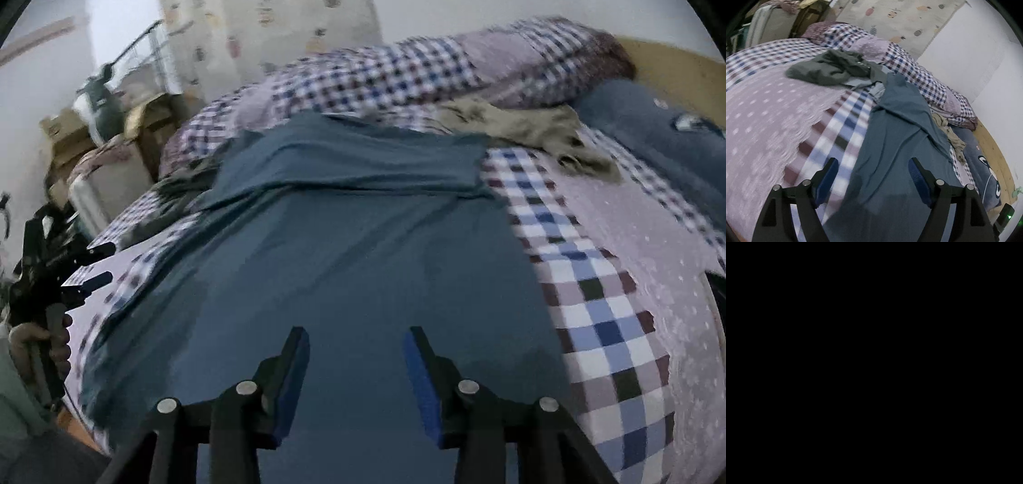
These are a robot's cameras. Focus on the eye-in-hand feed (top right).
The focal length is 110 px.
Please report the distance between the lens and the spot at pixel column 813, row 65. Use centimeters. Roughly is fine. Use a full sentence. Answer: The spot at pixel column 813, row 65 appears at a camera distance of 26 cm.
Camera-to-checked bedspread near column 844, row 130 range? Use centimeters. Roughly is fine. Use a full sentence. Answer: The photo places the checked bedspread near column 844, row 130 at a depth of 21 cm.
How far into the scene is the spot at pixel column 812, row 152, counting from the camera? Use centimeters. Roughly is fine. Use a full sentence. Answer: The distance from the camera to the spot at pixel column 812, row 152 comes out to 15 cm.
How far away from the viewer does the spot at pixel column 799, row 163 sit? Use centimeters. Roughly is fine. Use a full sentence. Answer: In this image, the depth of the spot at pixel column 799, row 163 is roughly 13 cm.
